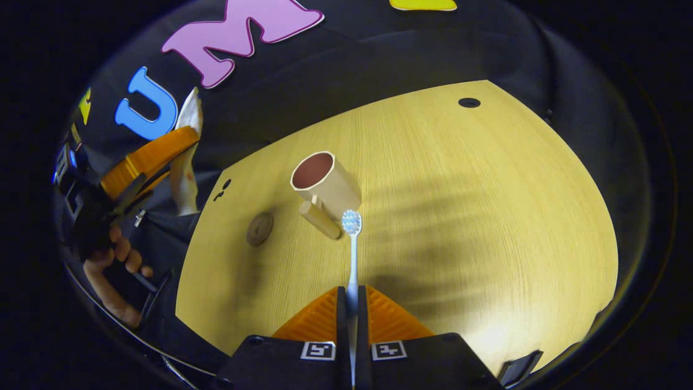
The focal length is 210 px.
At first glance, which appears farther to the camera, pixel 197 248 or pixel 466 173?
pixel 197 248

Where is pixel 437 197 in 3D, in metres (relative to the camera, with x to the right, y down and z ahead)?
(0.136, 0.003, 0.279)

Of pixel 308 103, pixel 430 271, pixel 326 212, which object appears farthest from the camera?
pixel 308 103

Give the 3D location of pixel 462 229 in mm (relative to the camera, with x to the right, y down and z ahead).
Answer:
(154, 51, 232)

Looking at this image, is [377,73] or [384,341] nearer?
[384,341]

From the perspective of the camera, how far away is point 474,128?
1.051 ft

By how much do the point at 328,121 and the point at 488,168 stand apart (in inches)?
19.29

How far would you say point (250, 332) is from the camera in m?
0.264

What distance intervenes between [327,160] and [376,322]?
10.73 inches

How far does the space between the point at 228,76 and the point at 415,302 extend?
2.139 ft

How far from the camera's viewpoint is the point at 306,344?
5.8cm

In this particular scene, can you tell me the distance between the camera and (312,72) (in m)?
0.411

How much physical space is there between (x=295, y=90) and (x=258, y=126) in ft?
0.639

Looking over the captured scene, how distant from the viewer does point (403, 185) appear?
32.2 centimetres

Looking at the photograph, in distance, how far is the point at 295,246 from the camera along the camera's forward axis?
1.146 feet

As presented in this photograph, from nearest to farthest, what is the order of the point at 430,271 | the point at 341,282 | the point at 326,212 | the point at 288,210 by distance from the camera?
the point at 430,271, the point at 341,282, the point at 326,212, the point at 288,210

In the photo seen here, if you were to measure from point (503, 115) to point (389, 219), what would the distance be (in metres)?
0.368

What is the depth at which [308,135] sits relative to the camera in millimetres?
599

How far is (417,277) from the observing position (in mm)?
223

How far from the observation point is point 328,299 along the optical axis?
111 mm

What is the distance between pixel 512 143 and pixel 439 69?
31.2 centimetres

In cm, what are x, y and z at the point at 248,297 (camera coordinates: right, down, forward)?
(-20.1, 23.4, 32.2)

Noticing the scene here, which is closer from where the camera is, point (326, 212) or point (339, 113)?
point (326, 212)
